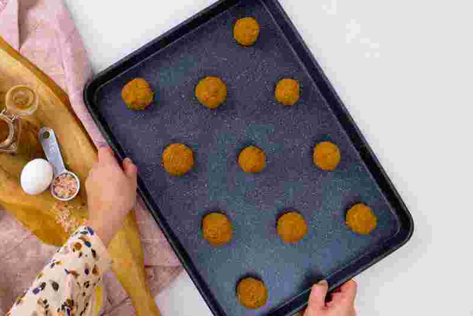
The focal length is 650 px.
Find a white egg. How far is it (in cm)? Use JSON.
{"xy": [36, 177], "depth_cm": 93.5}
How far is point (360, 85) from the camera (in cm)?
97.3
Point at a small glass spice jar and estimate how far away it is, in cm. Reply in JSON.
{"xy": [8, 121], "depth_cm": 93.3}
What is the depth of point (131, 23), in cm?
98.8
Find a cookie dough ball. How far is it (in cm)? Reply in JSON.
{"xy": [217, 229], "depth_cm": 93.9}
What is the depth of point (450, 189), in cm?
97.8
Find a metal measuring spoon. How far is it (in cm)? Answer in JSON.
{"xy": [55, 159], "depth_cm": 96.6}
